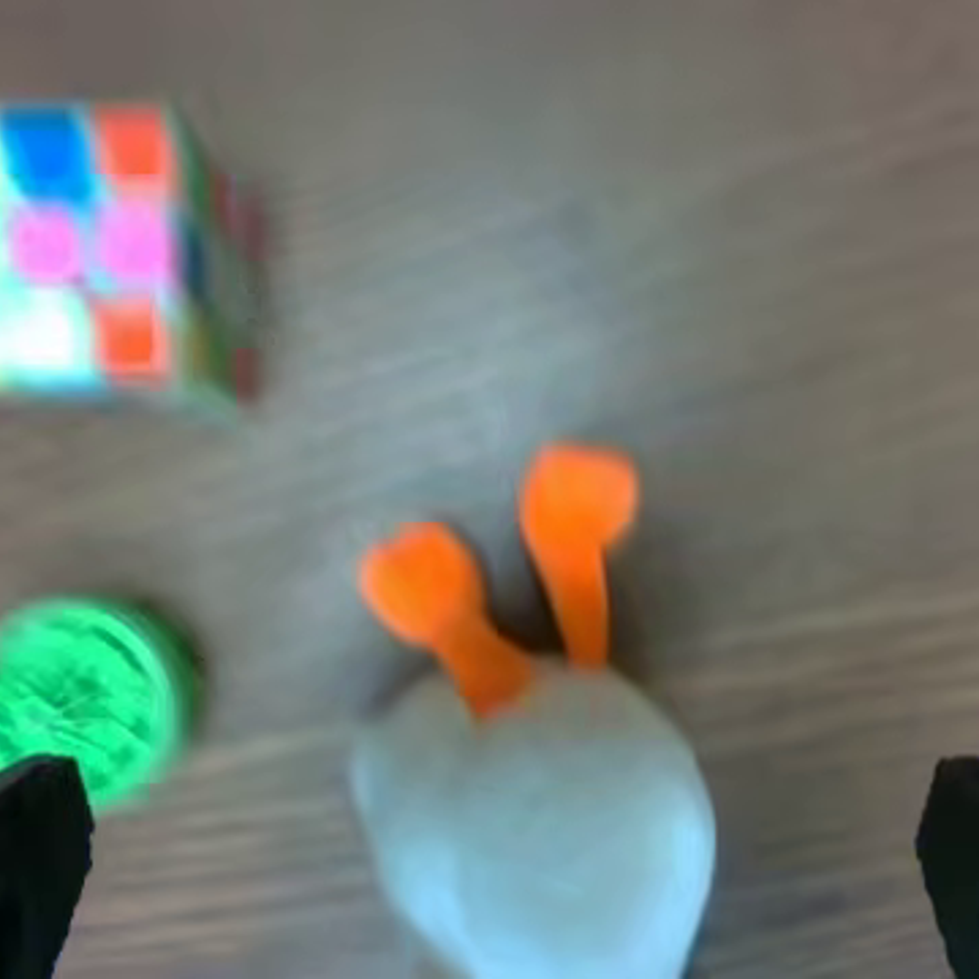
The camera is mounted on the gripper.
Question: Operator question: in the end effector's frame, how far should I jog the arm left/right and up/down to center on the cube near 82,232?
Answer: left by 0.085 m, up by 0.043 m

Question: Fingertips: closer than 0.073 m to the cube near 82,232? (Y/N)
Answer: N

